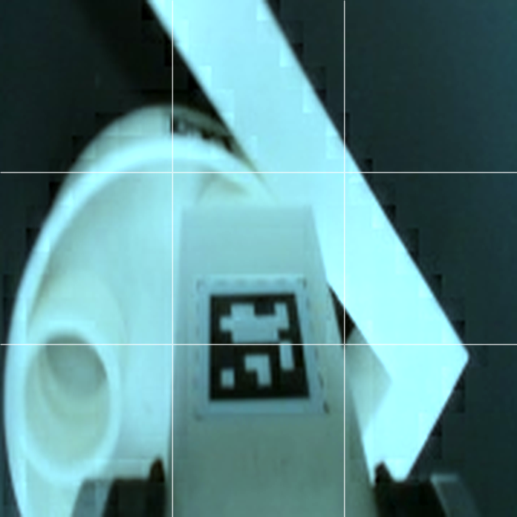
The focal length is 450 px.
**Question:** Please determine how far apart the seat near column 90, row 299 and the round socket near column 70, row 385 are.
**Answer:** 2.3 centimeters

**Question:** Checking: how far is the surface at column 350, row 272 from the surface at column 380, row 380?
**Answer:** 2.9 centimeters

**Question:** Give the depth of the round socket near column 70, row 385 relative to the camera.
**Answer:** 15.6 centimeters

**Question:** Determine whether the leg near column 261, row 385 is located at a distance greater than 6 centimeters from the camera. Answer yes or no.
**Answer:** yes

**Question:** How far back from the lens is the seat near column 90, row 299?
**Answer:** 14.6 centimeters

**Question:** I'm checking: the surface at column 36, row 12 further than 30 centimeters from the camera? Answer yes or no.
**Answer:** no

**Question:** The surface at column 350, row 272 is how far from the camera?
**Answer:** 14.7 centimeters

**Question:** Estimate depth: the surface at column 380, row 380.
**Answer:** 16.2 centimeters

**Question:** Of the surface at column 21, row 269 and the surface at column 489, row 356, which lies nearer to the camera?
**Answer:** the surface at column 21, row 269

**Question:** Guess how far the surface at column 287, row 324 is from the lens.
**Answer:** 9.0 centimeters

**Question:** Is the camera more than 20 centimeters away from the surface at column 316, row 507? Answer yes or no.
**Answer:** no

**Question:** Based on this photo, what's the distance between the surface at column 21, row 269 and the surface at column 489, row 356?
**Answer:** 18.7 centimeters

